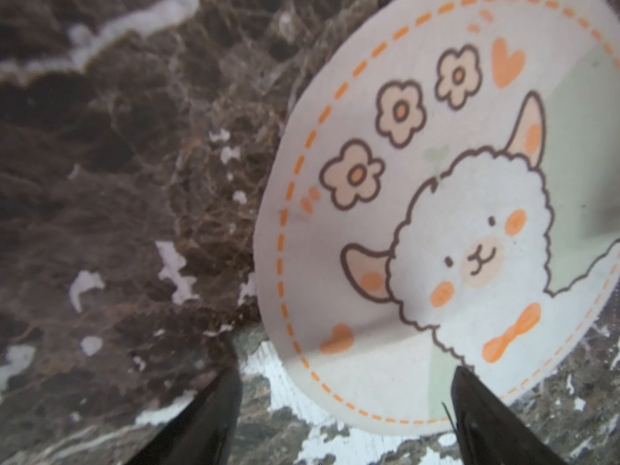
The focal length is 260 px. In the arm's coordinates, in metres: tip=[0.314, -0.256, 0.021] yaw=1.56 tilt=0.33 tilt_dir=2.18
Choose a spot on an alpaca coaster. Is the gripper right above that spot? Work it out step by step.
Alpaca coaster: at (455, 200)
Going straight down, the gripper lands at: (339, 356)
Error right in the image ≈ 0.046 m
Error up in the image ≈ 0.059 m
Image right, in the arm's axes = (cos(yaw), sin(yaw)) = (cos(1.56), sin(1.56)) = (0.011, 1.000)
Image up, in the arm's axes = (-sin(yaw), cos(yaw)) = (-1.000, 0.011)
Move = error right × image right + error up × image up = 0.046 × (0.011, 1.000) + 0.059 × (-1.000, 0.011) = (-0.058, 0.047) m
New position = tip + move = (0.314, -0.256) + (-0.058, 0.047) = (0.256, -0.209) m
Distance to move = √((-0.058)² + 0.047²) = 0.075 m
Lined up (within 0.02 m)? 0.075 ≥ 0.02, so no
